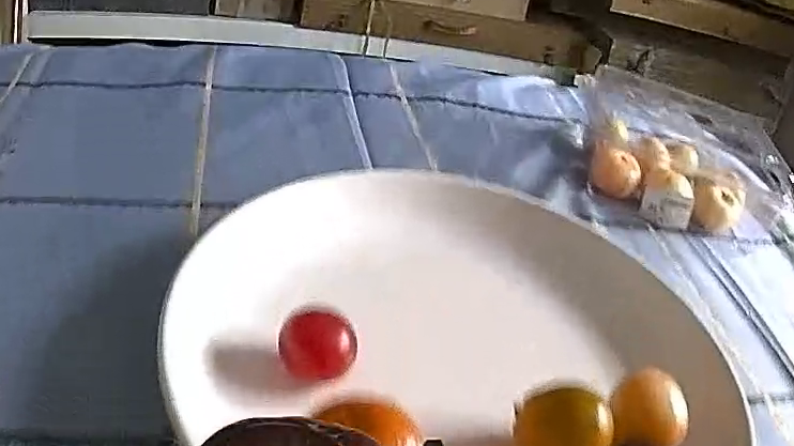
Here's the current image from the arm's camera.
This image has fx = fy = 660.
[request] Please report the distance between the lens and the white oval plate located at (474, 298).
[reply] Maybe 32 cm.
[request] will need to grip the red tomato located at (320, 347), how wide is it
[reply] 3 cm wide.
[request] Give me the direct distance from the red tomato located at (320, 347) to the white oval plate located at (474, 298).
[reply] Roughly 11 cm in a straight line.
